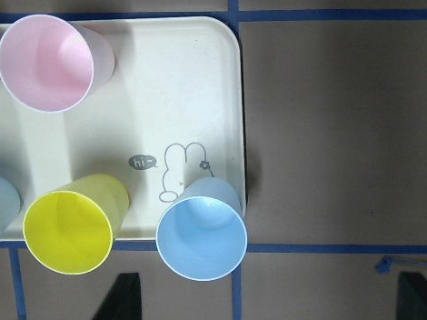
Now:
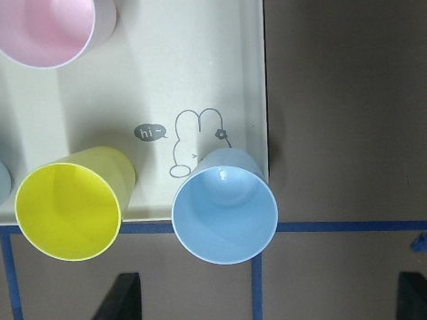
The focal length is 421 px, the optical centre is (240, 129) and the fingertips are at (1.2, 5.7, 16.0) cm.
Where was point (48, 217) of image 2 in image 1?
[51, 236]
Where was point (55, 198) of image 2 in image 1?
[58, 220]
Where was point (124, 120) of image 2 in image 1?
[119, 151]
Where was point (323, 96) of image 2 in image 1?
[295, 134]
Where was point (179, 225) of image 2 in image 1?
[162, 246]
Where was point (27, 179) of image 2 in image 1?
[34, 203]
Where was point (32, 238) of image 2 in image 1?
[36, 253]
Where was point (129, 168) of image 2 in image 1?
[122, 194]
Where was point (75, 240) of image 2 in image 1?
[74, 256]
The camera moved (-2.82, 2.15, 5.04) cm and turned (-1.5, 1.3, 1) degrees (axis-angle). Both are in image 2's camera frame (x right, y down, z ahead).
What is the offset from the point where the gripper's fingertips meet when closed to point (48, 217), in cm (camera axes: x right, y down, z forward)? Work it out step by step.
Same point in image 1: (51, 236)
Lens distortion: small
Corrected for the turn = (51, 236) rotated by (1.5, -1.3, -1) degrees = (42, 229)
Shift in y = 229 - 217 = 12 px
Pixels from centre = 229 - 129 = 100 px
Depth = (focal length · move down - pixels from centre · move ahead) / shift = (421 · 2.15 - 100 · 5.04) / 12 = (905.15 - 504) / 12 = 401.15 / 12 = 33.4 cm
Right of the camera = (x - centre x) · depth / focal length = (48 - 240) · 33.4 / 421 = -15.2 cm
Down from the camera = (y - centre y) · depth / focal length = (217 - 129) · 33.4 / 421 = 7.0 cm
Offset = (right, down, depth) - fingertips = (-15.2, 7.0, 33.4) - (1.2, 5.7, 16.0) = (-16.4, 1.3, 17.4) cm
Would closing now pinch that exact spot? no
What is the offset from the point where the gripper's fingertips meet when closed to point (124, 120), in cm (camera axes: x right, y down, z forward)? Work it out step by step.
Same point in image 1: (119, 151)
Lens distortion: small
Corrected for the turn = (119, 151) rotated by (1.5, -1.3, -1) degrees = (109, 142)
Shift in y = 142 - 120 = 22 px
Pixels from centre = 142 - 129 = 13 px
Depth = (focal length · move down - pixels from centre · move ahead) / shift = (421 · 2.15 - 13 · 5.04) / 22 = (905.15 - 65.52) / 22 = 839.63 / 22 = 38.2 cm
Right of the camera = (x - centre x) · depth / focal length = (124 - 240) · 38.2 / 421 = -10.5 cm
Down from the camera = (y - centre y) · depth / focal length = (120 - 129) · 38.2 / 421 = -0.8 cm
Offset = (right, down, depth) - fingertips = (-10.5, -0.8, 38.2) - (1.2, 5.7, 16.0) = (-11.7, -6.5, 22.2) cm
Would closing now pinch that exact spot? no
